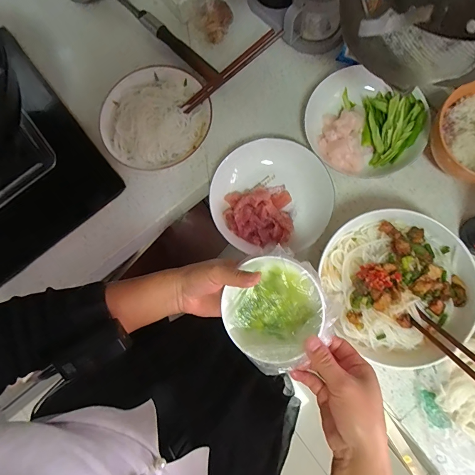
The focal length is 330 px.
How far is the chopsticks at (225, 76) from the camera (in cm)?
49.0
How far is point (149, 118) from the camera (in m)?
0.495
